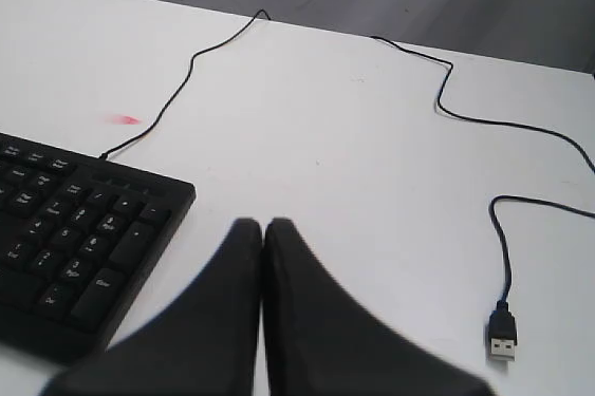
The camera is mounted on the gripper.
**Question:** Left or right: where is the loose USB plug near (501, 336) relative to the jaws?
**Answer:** Right

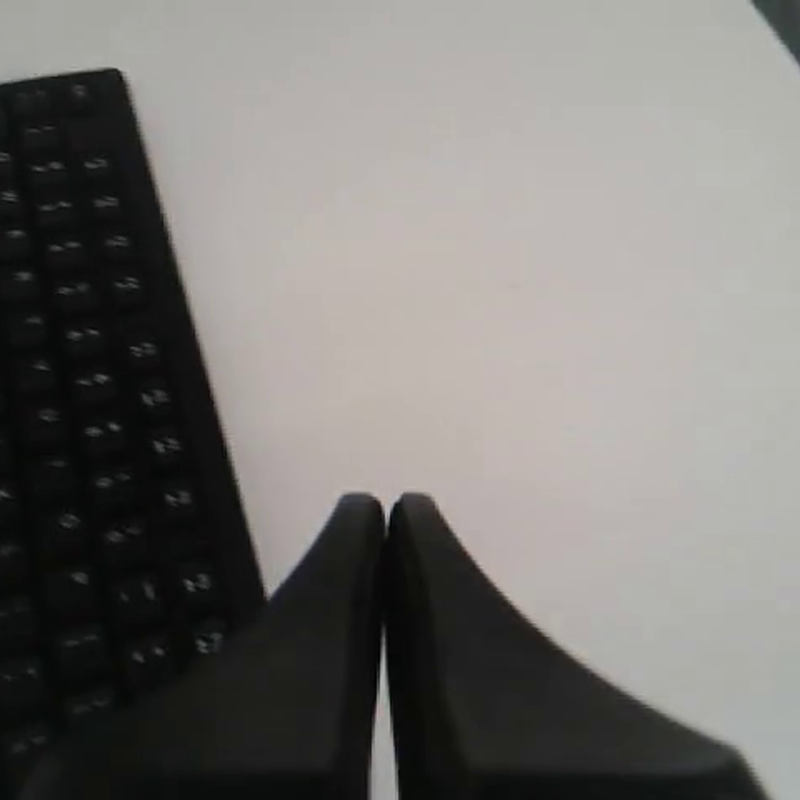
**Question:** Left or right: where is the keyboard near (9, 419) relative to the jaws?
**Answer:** Left

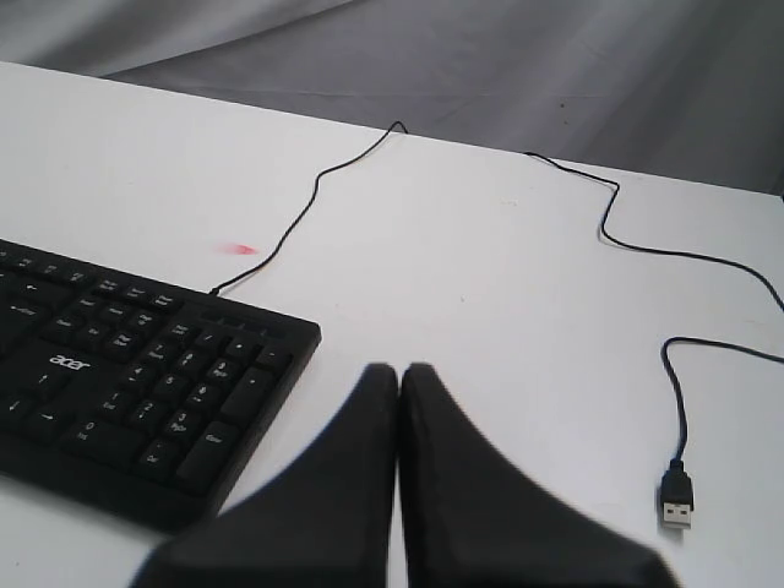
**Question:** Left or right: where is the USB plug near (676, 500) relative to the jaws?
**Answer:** Right

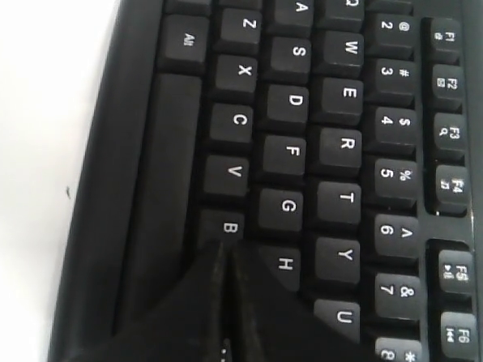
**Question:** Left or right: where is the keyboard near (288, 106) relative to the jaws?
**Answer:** Right

